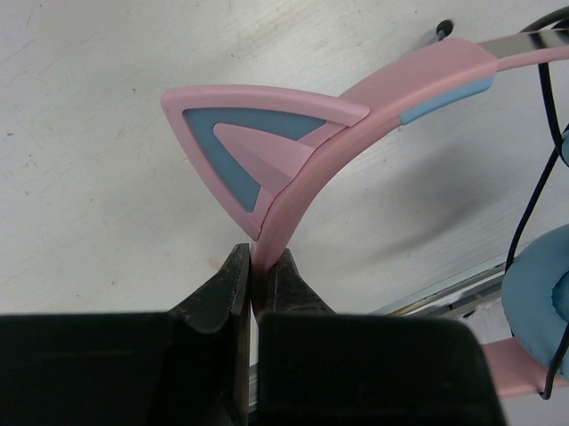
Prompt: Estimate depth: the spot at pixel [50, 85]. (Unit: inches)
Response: 9.0 in

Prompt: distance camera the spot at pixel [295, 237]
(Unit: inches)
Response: 10.8 in

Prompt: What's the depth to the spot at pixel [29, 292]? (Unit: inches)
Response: 11.4 in

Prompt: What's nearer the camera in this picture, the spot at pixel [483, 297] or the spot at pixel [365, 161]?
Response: The spot at pixel [365, 161]

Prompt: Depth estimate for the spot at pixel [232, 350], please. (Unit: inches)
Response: 2.8 in

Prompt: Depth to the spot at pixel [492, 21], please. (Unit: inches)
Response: 8.6 in

